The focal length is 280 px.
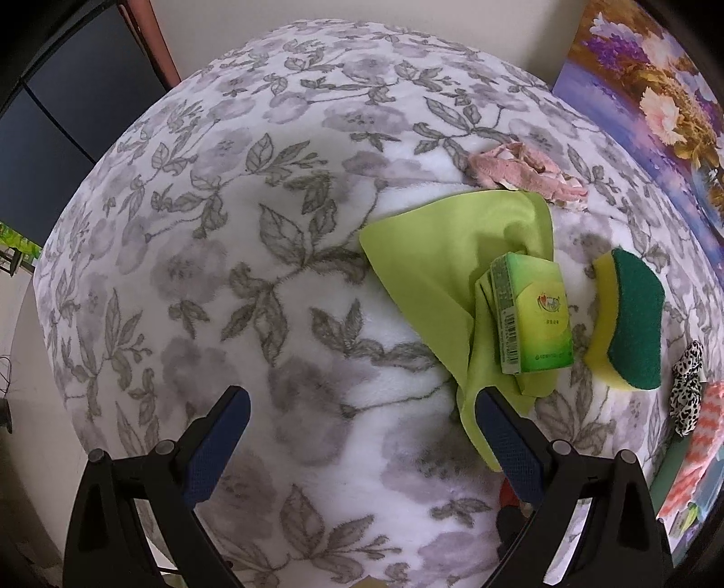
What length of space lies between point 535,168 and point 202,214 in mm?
245

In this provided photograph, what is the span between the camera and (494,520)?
121 mm

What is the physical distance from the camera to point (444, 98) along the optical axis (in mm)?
207

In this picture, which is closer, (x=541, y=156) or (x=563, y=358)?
(x=563, y=358)

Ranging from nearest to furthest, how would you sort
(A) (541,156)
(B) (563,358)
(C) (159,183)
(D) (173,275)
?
(B) (563,358)
(A) (541,156)
(D) (173,275)
(C) (159,183)

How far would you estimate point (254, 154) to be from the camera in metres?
0.196

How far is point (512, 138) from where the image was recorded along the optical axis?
19.2cm

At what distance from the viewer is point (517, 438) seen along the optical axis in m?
0.073

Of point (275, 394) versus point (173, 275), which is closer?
point (275, 394)

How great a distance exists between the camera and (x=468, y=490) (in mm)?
129

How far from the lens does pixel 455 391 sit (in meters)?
0.144

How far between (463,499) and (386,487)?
47mm

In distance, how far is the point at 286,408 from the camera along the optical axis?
146 millimetres

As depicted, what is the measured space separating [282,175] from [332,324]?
0.120m

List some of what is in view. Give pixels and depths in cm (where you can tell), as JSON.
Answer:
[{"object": "leopard-print scrunchie", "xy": [688, 389]}, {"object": "green tissue pack", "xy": [534, 322], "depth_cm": 12.0}, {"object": "pink striped fuzzy sock", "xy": [697, 451]}, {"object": "crumpled pink cloth", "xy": [525, 173], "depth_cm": 13.9}, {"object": "flower painting", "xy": [655, 104]}, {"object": "lime-green cloth", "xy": [434, 258], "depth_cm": 15.4}]

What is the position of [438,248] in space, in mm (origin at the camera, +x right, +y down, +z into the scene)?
(46, -36, 156)

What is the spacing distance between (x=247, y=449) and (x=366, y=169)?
20.2 centimetres

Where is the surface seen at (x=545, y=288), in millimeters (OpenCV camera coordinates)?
(101, -12, 127)
